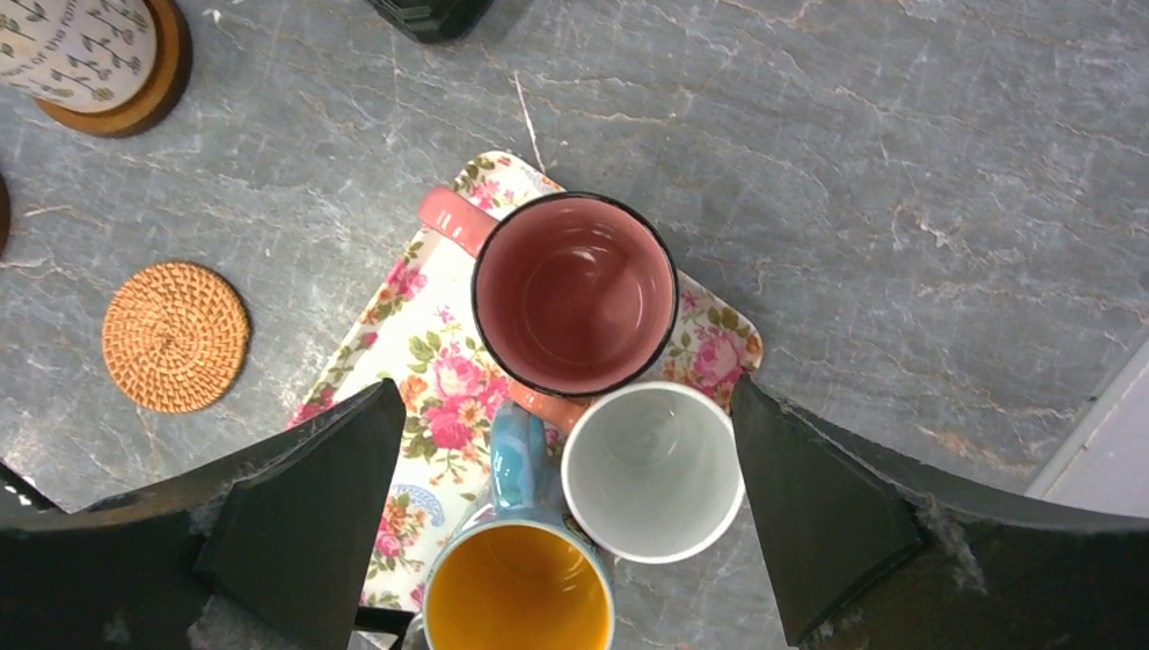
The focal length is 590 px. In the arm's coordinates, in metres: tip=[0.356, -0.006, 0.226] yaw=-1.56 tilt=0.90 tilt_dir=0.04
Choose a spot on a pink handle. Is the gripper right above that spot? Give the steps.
Pink handle: pixel (453, 217)
Where the gripper would land: (584, 359)
Offset right in the picture ≈ -0.054 m
Offset up in the picture ≈ 0.066 m
Picture right, in the arm's axes = (cos(yaw), sin(yaw)) = (cos(-1.56), sin(-1.56)) = (0.011, -1.000)
Picture up, in the arm's axes = (-sin(yaw), cos(yaw)) = (1.000, 0.011)
Move = offset right × picture right + offset up × picture up = -0.054 × (0.011, -1.000) + 0.066 × (1.000, 0.011) = (0.065, 0.055) m
Goal = tip + move = (0.356, -0.006) + (0.065, 0.055) = (0.421, 0.049) m
Distance to move = √(0.065² + 0.055²) = 0.085 m
Lined up (within 0.02 m)? 0.085 ≥ 0.02, so no
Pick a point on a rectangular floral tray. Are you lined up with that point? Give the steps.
Rectangular floral tray: pixel (449, 378)
Where the gripper would land: (584, 359)
Offset right in the picture ≈ -0.085 m
Offset up in the picture ≈ -0.013 m
Picture right, in the arm's axes = (cos(yaw), sin(yaw)) = (cos(-1.56), sin(-1.56)) = (0.011, -1.000)
Picture up, in the arm's axes = (-sin(yaw), cos(yaw)) = (1.000, 0.011)
Move = offset right × picture right + offset up × picture up = -0.085 × (0.011, -1.000) + (-0.013) × (1.000, 0.011) = (-0.014, 0.085) m
Goal = tip + move = (0.356, -0.006) + (-0.014, 0.085) = (0.342, 0.079) m
Distance to move = √((-0.014)² + 0.085²) = 0.086 m
Lined up (within 0.02 m)? 0.086 ≥ 0.02, so no
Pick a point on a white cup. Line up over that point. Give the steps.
White cup: pixel (652, 474)
Where the gripper would land: (584, 359)
Offset right in the picture ≈ 0.040 m
Offset up in the picture ≈ -0.067 m
Picture right, in the arm's axes = (cos(yaw), sin(yaw)) = (cos(-1.56), sin(-1.56)) = (0.011, -1.000)
Picture up, in the arm's axes = (-sin(yaw), cos(yaw)) = (1.000, 0.011)
Move = offset right × picture right + offset up × picture up = 0.040 × (0.011, -1.000) + (-0.067) × (1.000, 0.011) = (-0.067, -0.041) m
Goal = tip + move = (0.356, -0.006) + (-0.067, -0.041) = (0.289, -0.047) m
Distance to move = √((-0.067)² + (-0.041)²) = 0.079 m
Lined up before moving (within 0.02 m)? 0.079 ≥ 0.02, so no
